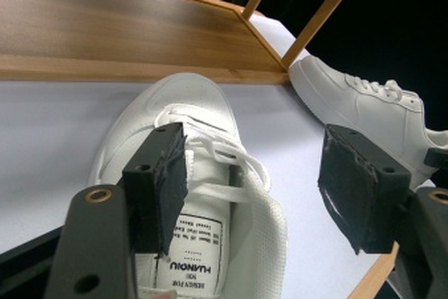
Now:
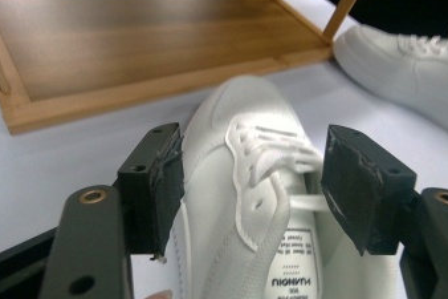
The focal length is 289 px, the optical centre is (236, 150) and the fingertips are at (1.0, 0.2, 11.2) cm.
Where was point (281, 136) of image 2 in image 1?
[211, 128]
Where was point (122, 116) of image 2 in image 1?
[57, 88]
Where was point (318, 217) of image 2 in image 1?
[235, 209]
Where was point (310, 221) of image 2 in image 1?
[225, 212]
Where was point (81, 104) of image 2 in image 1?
[12, 65]
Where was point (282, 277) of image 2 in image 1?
[182, 261]
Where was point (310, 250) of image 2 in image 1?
[217, 241]
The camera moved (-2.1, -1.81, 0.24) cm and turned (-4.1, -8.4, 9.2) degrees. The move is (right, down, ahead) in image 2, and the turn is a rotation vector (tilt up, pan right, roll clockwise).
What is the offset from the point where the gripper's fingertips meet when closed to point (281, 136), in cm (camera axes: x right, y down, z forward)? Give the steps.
Match in image 1: (211, 128)
Lens distortion: small
Without the rotation = (211, 128) rotated by (4.1, 8.4, -9.2) degrees = (248, 108)
Disparity in x = 248 - 281 = -33 px
Pixels from centre = 248 - 236 = 12 px
Depth = (focal length × move right - pixels from centre × move ahead) / disparity = (289 × (-2.1) - 12 × 0.24) / (-33) = (-606.9 - 2.88) / (-33) = -609.78 / (-33) = 18.5 cm
Right of the camera = (x - centre x) × depth / focal length = (281 - 236) × 18.5 / 289 = 2.9 cm
Down from the camera = (y - centre y) × depth / focal length = (136 - 150) × 18.5 / 289 = -0.9 cm
From the fingertips = (right, down, depth) - fingertips = (2.9, -0.9, 18.5) - (1.0, 0.2, 11.2) = (1.9, -1.1, 7.3) cm
Between the fingers? no
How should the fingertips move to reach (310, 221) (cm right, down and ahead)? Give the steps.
Match in image 1: (225, 212)
Lens distortion: small
Without the rotation = (225, 212) rotated by (4.1, 8.4, -9.2) degrees = (276, 189)
Disparity in x = 276 - 310 = -34 px
Pixels from centre = 276 - 236 = 40 px
Depth = (focal length × move right - pixels from centre × move ahead) / disparity = (289 × (-2.1) - 40 × 0.24) / (-34) = (-606.9 - 9.6) / (-34) = -616.5 / (-34) = 18.1 cm
Right of the camera = (x - centre x) × depth / focal length = (310 - 236) × 18.1 / 289 = 4.6 cm
Down from the camera = (y - centre y) × depth / focal length = (221 - 150) × 18.1 / 289 = 4.4 cm
From the fingertips = (right, down, depth) - fingertips = (4.6, 4.4, 18.1) - (1.0, 0.2, 11.2) = (3.6, 4.2, 6.9) cm
Between the fingers? no
